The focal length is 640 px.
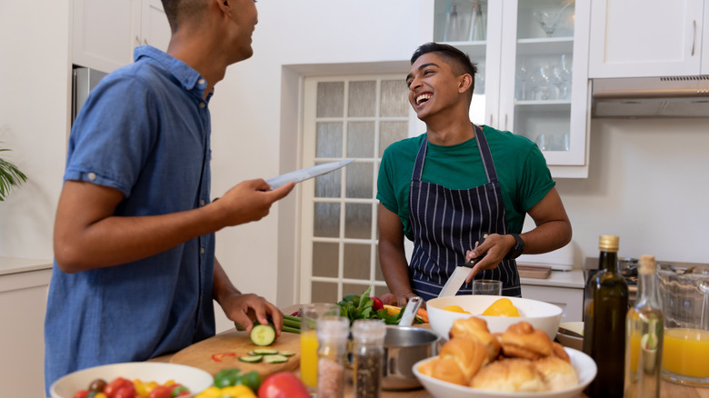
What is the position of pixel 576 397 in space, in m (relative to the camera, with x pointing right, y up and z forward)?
(0.38, -0.34, 1.10)

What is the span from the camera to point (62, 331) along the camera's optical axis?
1.19 metres

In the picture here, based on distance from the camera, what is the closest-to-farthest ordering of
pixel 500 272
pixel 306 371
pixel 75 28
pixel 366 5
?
pixel 306 371, pixel 500 272, pixel 75 28, pixel 366 5

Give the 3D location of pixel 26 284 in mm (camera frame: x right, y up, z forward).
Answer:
(-1524, -400, 2975)

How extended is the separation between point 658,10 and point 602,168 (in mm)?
892

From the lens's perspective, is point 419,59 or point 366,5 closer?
point 419,59

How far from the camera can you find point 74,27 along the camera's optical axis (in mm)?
3211

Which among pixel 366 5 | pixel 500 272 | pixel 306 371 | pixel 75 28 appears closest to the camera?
pixel 306 371

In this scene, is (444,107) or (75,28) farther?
(75,28)

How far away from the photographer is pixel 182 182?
4.09 feet

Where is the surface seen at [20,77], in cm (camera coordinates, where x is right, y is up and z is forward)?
(-171, 62, 327)

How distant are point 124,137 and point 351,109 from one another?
3129mm

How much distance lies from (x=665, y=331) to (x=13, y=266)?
9.01ft

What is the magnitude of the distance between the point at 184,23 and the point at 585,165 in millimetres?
2477

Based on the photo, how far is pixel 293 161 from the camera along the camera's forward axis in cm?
421

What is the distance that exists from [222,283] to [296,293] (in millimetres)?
2786

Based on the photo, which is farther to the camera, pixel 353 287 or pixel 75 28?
pixel 353 287

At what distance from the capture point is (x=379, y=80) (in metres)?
4.10

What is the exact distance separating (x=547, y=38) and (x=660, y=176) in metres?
1.01

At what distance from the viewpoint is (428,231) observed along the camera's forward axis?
80.8 inches

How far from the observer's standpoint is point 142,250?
1.11 meters

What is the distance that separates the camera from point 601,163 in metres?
3.59

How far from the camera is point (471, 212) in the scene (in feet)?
6.63
